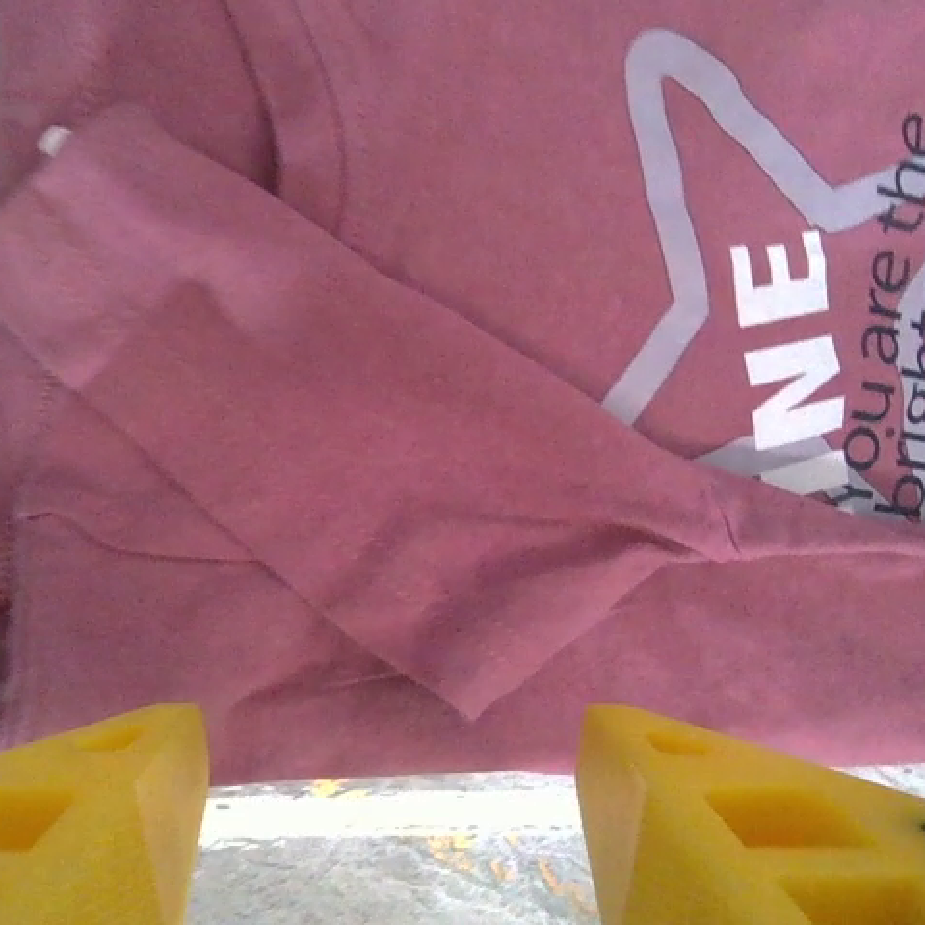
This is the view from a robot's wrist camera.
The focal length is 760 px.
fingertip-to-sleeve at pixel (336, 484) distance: 0.101 m.
